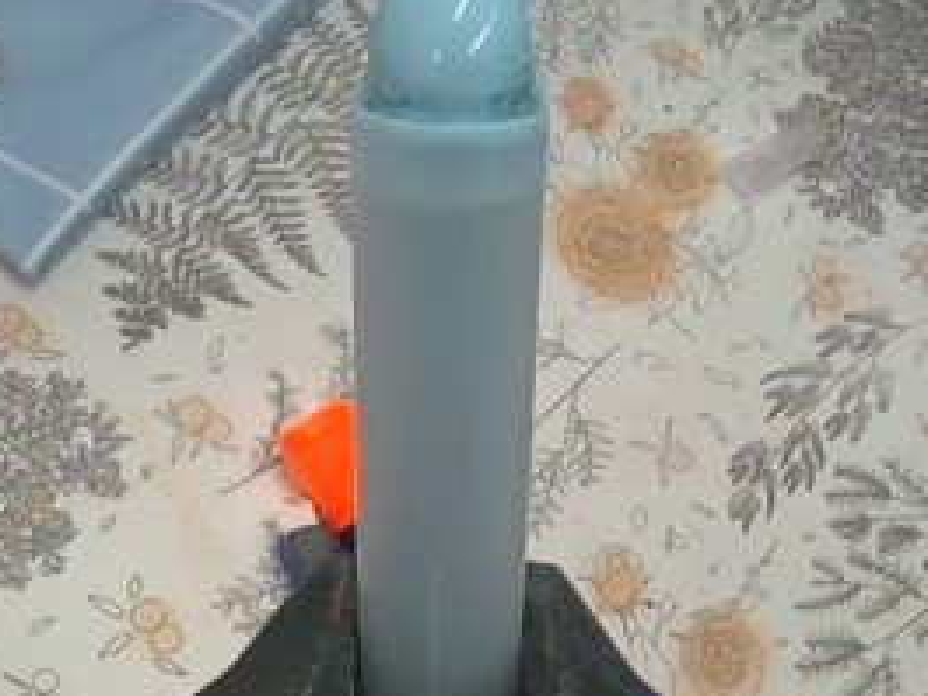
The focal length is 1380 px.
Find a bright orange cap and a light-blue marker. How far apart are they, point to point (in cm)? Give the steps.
Bright orange cap: at (320, 445), depth: about 38.6 cm
Light-blue marker: at (453, 131), depth: about 9.5 cm
Gap across the image: about 4.5 cm
Depth gap = 38.6 - 9.5 = 29.1 cm
Straight-line distance = sqrt(gap across the image^2 + depth gap^2) = sqrt(4.5^2 + 29.1^2) = 29.4 cm
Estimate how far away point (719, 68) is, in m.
0.501
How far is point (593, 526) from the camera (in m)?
0.414
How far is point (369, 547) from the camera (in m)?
0.113
